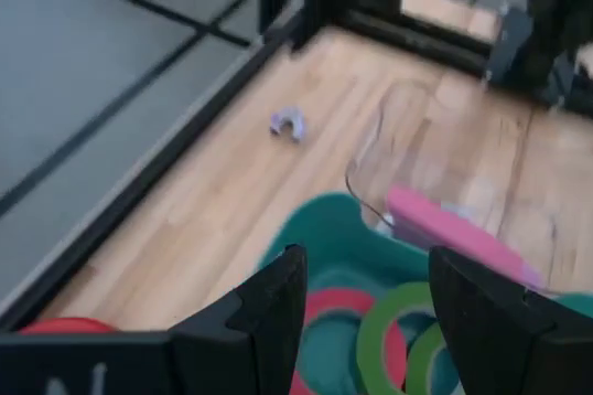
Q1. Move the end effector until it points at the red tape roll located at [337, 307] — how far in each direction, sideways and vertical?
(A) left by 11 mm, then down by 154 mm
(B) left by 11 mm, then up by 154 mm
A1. A

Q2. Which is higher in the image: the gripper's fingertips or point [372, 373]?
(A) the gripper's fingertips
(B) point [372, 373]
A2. A

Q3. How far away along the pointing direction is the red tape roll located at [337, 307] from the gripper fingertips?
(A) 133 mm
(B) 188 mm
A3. B

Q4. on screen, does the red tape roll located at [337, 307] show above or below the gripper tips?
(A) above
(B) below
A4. B

